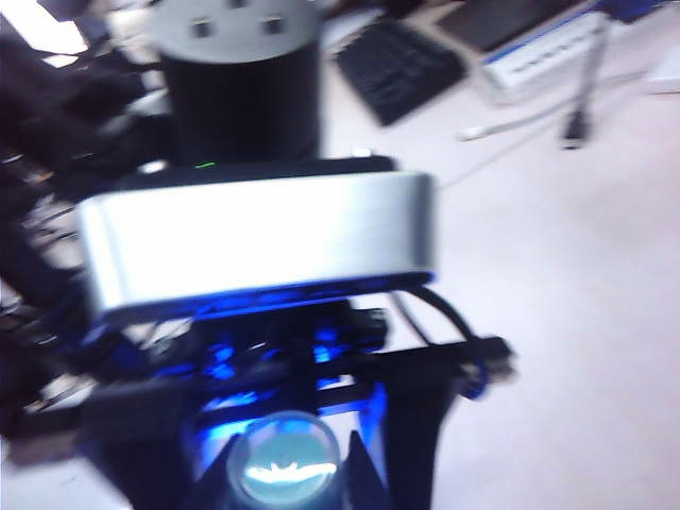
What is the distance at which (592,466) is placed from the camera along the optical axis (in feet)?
0.860

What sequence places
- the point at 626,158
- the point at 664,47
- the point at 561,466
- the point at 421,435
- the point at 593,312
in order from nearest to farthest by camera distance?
the point at 421,435 → the point at 561,466 → the point at 593,312 → the point at 626,158 → the point at 664,47

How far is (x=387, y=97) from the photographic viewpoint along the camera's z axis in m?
0.630

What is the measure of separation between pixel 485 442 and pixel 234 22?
0.877 ft

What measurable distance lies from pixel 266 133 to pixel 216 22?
37 millimetres

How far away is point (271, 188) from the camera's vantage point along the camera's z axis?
8.1 cm

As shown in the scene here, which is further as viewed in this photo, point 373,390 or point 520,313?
point 520,313

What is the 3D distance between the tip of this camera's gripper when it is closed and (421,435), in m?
0.055

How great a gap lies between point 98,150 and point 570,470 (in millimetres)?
290

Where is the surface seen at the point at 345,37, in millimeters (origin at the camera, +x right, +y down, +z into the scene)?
(-1, -420, 943)

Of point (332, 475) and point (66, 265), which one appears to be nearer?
point (332, 475)

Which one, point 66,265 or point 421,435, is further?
point 66,265

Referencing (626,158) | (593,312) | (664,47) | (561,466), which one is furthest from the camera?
(664,47)

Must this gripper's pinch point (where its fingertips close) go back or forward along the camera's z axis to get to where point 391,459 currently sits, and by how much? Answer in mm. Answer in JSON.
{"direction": "forward", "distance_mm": 40}

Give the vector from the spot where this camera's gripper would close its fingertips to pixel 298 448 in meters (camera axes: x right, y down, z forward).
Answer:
(0.000, -0.002, -0.007)

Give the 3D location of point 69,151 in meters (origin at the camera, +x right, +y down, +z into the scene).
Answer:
(-0.124, -0.046, 0.218)

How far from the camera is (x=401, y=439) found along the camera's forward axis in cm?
13.7

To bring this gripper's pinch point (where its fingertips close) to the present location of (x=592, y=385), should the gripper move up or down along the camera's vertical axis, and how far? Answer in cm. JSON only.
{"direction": "down", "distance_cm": 4.2}

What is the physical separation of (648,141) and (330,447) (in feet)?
1.404

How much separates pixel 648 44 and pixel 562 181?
0.680ft

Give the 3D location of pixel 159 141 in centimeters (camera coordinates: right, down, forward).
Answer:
(-8.4, -5.1, 22.0)

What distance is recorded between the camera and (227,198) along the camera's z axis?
0.078 metres

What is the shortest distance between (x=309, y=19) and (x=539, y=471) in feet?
0.849

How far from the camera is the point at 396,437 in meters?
0.136

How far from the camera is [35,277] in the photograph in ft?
1.290

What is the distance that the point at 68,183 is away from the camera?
23.4cm

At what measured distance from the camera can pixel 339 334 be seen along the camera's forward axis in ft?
0.515
